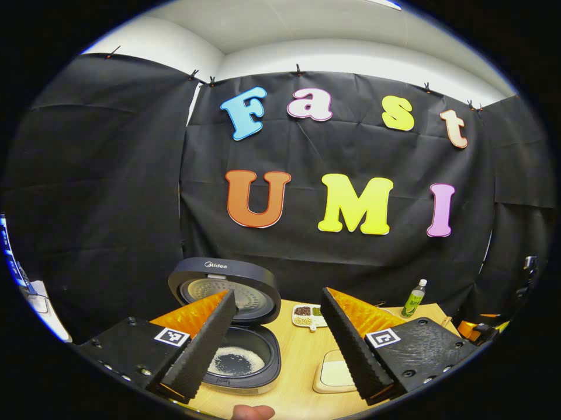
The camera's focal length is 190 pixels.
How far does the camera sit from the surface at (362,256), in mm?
About 777 millimeters.
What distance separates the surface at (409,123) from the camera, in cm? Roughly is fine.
I'd say 68 centimeters.
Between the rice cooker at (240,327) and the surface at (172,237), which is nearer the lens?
That's the rice cooker at (240,327).
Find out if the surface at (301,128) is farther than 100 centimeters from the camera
Nope.
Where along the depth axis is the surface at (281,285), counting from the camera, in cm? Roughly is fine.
I'd say 81 centimeters.
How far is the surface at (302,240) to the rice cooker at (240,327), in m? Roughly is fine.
Straight line: 0.52 meters.
